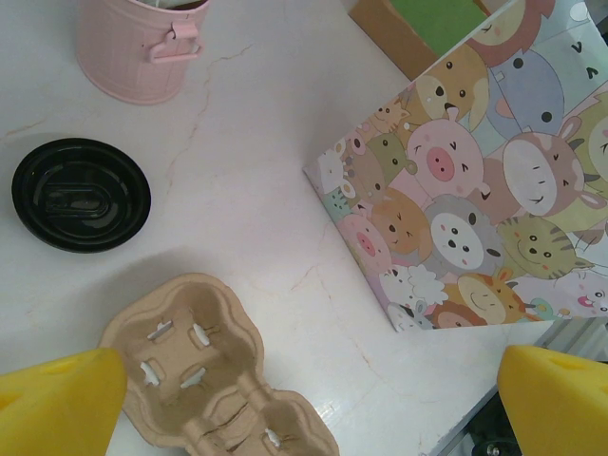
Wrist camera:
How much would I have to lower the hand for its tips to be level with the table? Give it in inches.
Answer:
9.4 inches
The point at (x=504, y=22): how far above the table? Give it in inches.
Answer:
9.2 inches
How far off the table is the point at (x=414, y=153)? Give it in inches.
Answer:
5.5 inches
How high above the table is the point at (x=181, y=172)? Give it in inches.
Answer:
0.0 inches
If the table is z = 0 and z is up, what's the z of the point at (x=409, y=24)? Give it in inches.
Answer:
2.1 inches
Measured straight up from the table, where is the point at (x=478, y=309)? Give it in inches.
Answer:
4.6 inches
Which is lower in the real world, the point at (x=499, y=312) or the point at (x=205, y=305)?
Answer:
The point at (x=205, y=305)
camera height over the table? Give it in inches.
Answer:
12.8 inches
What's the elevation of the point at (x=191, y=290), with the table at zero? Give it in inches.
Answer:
1.4 inches
